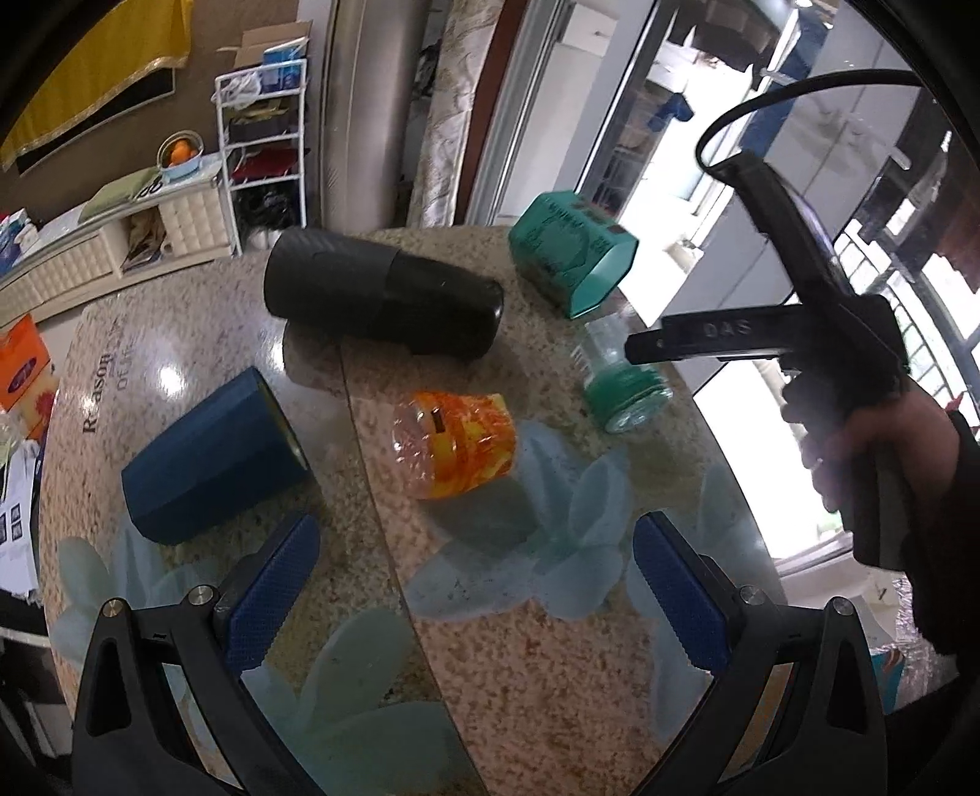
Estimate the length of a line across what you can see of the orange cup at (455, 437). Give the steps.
Physical size: about 5.6 cm
Edges: (455, 394), (455, 496)
Size in pixels = 496 - 394 = 102 px
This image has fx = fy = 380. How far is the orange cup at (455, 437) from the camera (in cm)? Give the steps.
Distance = focal length * physical size / size in pixels = 380 * 5.6 / 102 = 20.9 cm
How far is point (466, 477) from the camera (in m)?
0.201
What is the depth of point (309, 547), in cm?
10.2
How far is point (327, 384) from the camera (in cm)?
26.1
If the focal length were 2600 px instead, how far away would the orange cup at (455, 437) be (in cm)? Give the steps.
Distance = focal length * physical size / size in pixels = 2600 * 5.6 / 102 = 142.7 cm
